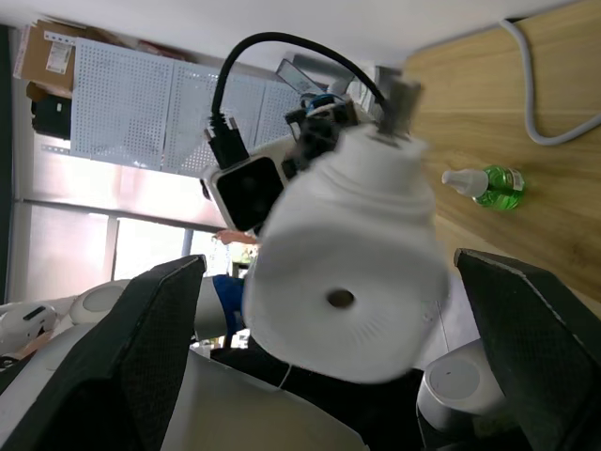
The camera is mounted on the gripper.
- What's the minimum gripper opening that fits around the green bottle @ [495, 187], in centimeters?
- 3.8 centimeters or so.
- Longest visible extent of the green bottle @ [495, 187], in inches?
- I make the green bottle @ [495, 187] about 3.4 inches.
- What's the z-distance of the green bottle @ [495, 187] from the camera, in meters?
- That's 0.369 meters.
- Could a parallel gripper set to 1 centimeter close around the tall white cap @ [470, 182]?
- no
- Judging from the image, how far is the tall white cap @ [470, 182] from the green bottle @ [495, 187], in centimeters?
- 2.8 centimeters
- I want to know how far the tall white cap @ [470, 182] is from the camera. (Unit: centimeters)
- I'd say 36.3 centimeters.
